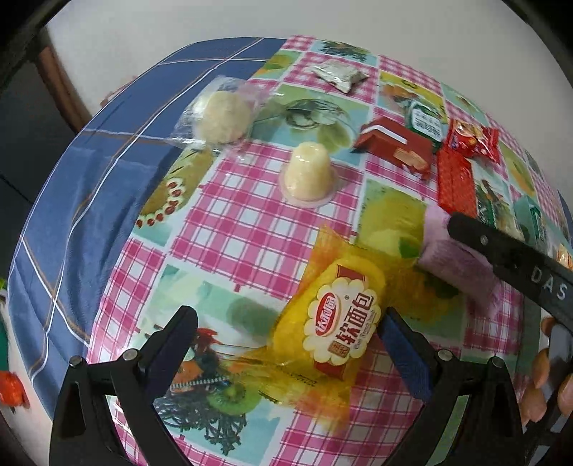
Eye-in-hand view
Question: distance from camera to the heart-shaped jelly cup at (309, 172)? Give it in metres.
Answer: 0.143 metres

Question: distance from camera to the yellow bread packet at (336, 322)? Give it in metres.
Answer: 0.098 metres

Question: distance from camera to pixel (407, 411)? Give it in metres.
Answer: 0.107 metres

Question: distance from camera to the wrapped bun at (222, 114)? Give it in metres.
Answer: 0.156 metres

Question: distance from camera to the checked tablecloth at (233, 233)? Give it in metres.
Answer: 0.156 metres

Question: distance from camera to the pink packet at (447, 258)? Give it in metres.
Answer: 0.126 metres

